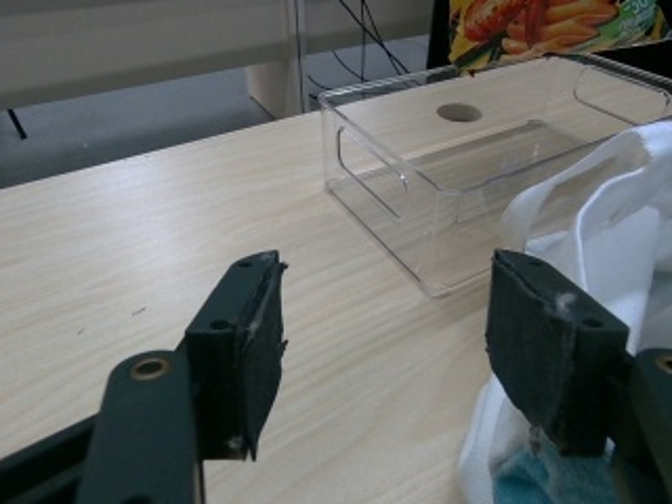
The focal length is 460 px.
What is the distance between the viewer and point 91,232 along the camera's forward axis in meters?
0.342

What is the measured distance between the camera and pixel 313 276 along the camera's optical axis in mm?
303

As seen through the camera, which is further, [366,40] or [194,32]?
[366,40]

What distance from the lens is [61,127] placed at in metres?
1.947

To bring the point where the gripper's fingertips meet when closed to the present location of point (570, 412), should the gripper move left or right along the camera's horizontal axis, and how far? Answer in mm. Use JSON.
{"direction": "right", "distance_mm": 25}

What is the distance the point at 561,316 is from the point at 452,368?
182 millimetres

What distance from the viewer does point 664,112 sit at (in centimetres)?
35.4

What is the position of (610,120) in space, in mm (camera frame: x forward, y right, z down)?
(401, 248, -118)

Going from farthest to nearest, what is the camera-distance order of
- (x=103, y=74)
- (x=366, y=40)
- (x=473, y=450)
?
(x=366, y=40) → (x=103, y=74) → (x=473, y=450)

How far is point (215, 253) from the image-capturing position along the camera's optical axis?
32.2 cm

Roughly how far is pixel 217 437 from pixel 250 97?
2.259 metres

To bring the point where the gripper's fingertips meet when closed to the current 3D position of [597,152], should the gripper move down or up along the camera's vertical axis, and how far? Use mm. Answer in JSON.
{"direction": "up", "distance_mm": 45}

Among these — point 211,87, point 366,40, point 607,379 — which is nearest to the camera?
point 607,379

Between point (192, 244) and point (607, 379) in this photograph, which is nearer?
point (607, 379)

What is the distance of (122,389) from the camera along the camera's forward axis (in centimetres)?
6.5

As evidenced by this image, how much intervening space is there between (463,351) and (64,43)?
145.0 cm

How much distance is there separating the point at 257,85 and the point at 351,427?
6.618ft

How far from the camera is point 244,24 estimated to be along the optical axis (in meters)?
1.474

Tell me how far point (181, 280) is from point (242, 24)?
4.609 ft

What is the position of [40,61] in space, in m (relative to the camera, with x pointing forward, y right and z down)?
(1.269, -0.809, -0.522)

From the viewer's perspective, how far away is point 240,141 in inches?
17.62

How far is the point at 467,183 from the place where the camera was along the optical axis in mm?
383

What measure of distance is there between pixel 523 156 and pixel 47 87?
138.7 cm

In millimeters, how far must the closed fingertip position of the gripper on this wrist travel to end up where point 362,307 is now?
170

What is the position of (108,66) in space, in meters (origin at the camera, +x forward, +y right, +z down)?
(1.355, -0.669, -0.547)

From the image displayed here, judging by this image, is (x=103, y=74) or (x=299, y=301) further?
(x=103, y=74)

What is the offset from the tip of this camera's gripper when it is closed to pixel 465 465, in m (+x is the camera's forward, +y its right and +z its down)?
(0.090, 0.045, 0.089)
